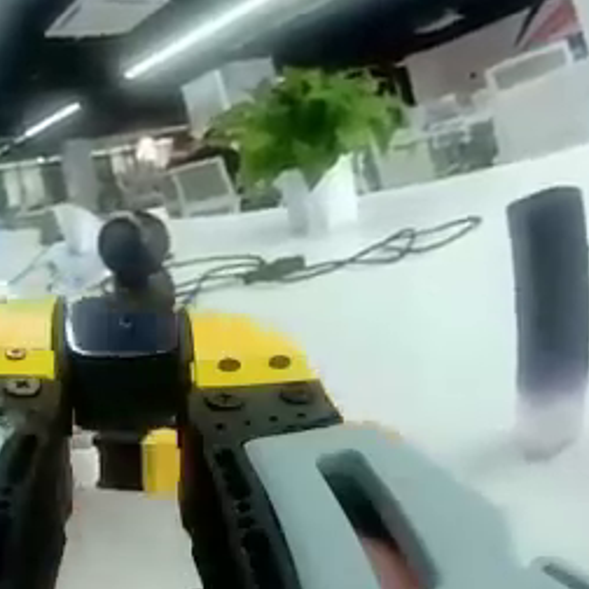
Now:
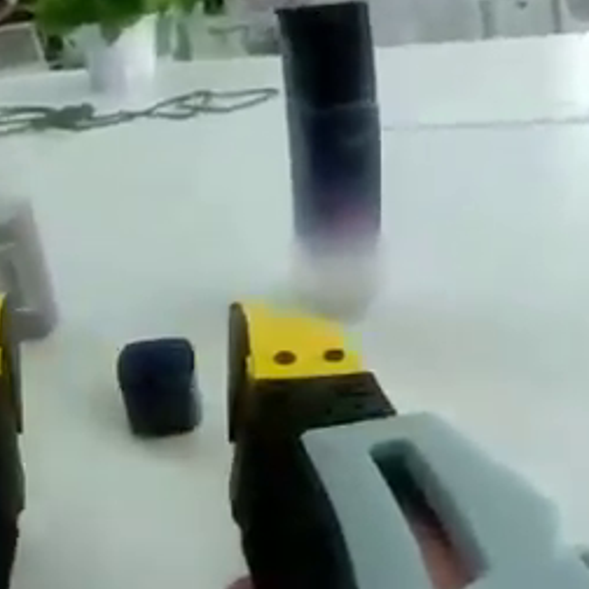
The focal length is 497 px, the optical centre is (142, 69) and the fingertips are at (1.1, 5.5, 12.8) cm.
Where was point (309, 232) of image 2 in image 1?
[531, 390]
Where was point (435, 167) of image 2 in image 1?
out of view
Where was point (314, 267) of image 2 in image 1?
[533, 418]
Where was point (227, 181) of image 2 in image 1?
[445, 330]
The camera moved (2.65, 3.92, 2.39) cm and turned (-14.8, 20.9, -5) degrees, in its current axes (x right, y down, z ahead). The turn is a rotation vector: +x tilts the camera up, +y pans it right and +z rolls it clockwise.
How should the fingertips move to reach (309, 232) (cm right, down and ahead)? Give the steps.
In image 1: (531, 390)
Lens distortion: too large to triangulate
Depth by eye ~ 17.5 cm
Right of the camera ~ 6.4 cm
Down from the camera ~ 6.2 cm
Offset = (right, down, depth) - fingertips = (6.4, 6.2, 17.5) - (1.1, 5.5, 12.8) = (5.3, 0.7, 4.7) cm
If I closed now, would that point be between the fingertips? no
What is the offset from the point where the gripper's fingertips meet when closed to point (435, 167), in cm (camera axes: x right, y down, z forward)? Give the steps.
In image 1: out of view, so can't triangulate
Depth by eye ~ 29.6 cm
Right of the camera ~ 20.3 cm
Down from the camera ~ 6.8 cm
Offset = (right, down, depth) - fingertips = (20.3, 6.8, 29.6) - (1.1, 5.5, 12.8) = (19.2, 1.3, 16.8) cm
If I closed now, would that point be between the fingertips? no
